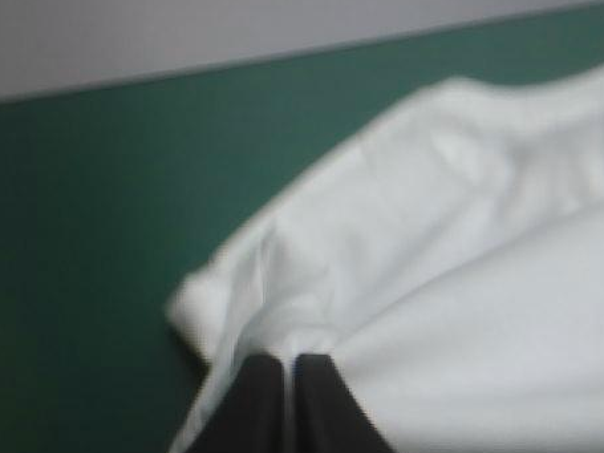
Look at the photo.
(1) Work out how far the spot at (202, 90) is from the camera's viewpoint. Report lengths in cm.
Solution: 43.4 centimeters
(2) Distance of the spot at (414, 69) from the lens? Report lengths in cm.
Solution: 45.1 centimeters
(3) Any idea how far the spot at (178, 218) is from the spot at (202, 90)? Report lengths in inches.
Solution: 3.8 inches
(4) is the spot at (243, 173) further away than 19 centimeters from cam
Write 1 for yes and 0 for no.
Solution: 1
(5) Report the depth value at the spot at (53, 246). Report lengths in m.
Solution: 0.376 meters
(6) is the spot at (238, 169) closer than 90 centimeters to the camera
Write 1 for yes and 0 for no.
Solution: 1
